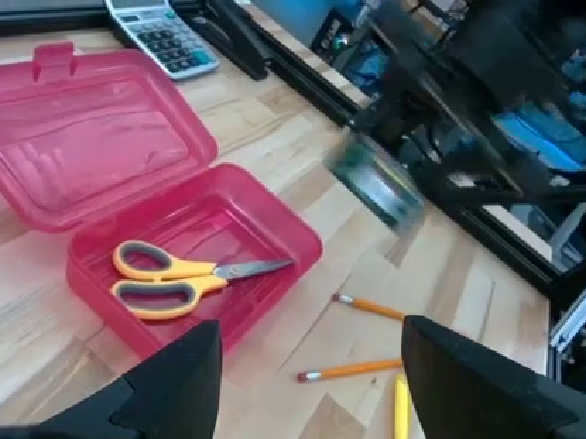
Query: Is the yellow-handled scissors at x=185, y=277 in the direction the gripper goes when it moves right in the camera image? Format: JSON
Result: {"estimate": "no"}
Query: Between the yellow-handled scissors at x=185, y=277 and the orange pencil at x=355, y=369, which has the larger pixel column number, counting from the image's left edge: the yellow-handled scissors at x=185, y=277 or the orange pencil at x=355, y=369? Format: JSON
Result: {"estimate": "the orange pencil"}
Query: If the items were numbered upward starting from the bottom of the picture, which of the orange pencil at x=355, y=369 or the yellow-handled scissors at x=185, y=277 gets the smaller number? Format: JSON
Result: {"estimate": "the orange pencil"}
